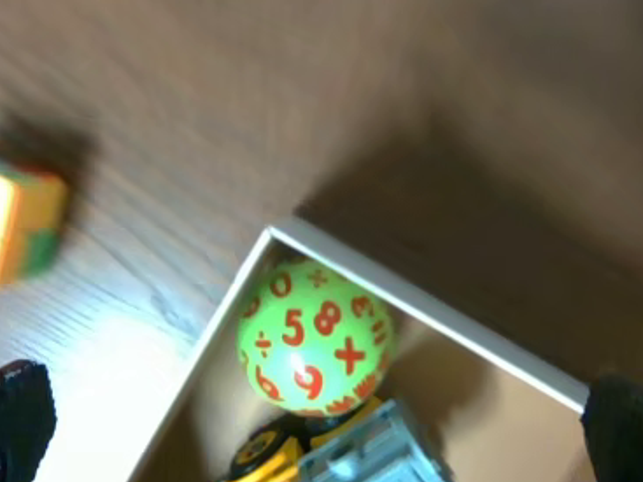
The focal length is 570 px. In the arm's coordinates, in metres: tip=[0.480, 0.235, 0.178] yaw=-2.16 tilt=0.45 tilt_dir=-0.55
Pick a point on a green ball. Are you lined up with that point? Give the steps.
Green ball: pixel (316, 332)
Where the gripper would land: (321, 303)
Offset right in the picture ~ -0.001 m
Offset up in the picture ~ -0.011 m
Picture right, in the arm's axes = (cos(yaw), sin(yaw)) = (cos(-2.16), sin(-2.16)) = (-0.556, -0.831)
Picture up, in the arm's axes = (-sin(yaw), cos(yaw)) = (0.831, -0.556)
Move = offset right * picture right + offset up * picture up = -0.001 * (-0.556, -0.831) + (-0.011) * (0.831, -0.556) = (-0.009, 0.007) m
Goal = tip + move = (0.480, 0.235) + (-0.009, 0.007) = (0.471, 0.242) m
Distance to move = sqrt((-0.009)**2 + 0.007**2) = 0.011 m
Lined up (within 0.02 m)? 0.011 < 0.02, so yes
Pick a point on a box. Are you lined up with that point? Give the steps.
Box: pixel (496, 402)
Where the gripper would land: (321, 303)
Offset right in the picture ~ 0.087 m
Offset up in the picture ~ -0.058 m
Picture right, in the arm's axes = (cos(yaw), sin(yaw)) = (cos(-2.16), sin(-2.16)) = (-0.556, -0.831)
Picture up, in the arm's axes = (-sin(yaw), cos(yaw)) = (0.831, -0.556)
Move = offset right * picture right + offset up * picture up = 0.087 * (-0.556, -0.831) + (-0.058) * (0.831, -0.556) = (-0.097, -0.040) m
Goal = tip + move = (0.480, 0.235) + (-0.097, -0.040) = (0.383, 0.195) m
Distance to move = sqrt((-0.097)**2 + (-0.040)**2) = 0.105 m
Lined up (within 0.02 m)? 0.105 >= 0.02, so no
